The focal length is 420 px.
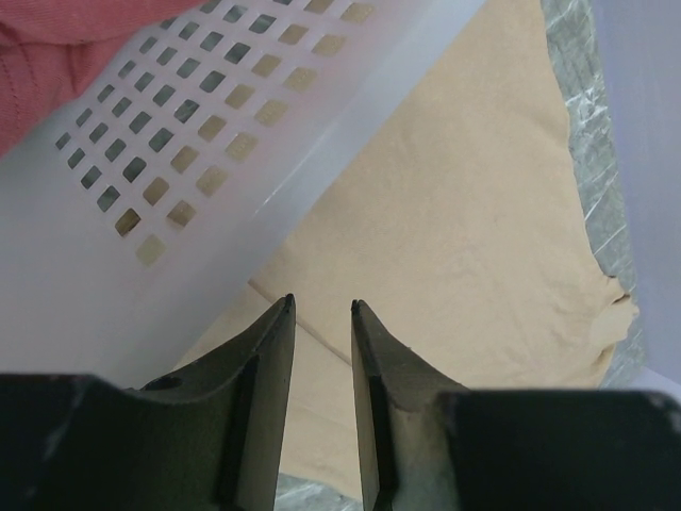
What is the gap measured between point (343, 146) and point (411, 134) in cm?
15.9

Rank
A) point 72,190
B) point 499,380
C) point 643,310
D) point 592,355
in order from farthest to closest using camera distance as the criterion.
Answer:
1. point 643,310
2. point 592,355
3. point 499,380
4. point 72,190

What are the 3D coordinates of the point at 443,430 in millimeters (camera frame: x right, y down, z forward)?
(8, 14, 33)

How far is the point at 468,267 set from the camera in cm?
32.3

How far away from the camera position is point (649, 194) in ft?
1.315

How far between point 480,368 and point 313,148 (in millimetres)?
369

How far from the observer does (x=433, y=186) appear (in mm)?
265

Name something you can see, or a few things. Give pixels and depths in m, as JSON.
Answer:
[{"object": "tan shirt", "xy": [468, 213], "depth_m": 0.296}]

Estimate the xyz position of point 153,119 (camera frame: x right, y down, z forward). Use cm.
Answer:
(-5.1, -3.8, 11.5)

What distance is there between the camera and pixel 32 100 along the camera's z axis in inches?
4.68

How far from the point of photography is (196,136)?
0.104 m

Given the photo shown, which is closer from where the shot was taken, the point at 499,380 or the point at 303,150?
the point at 303,150

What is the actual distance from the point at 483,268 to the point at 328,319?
5.78 inches

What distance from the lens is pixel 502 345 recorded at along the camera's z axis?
41.0 cm

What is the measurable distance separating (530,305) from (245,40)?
0.380m

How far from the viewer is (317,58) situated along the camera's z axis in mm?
95

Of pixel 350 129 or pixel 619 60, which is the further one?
pixel 619 60

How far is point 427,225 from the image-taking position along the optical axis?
0.908ft
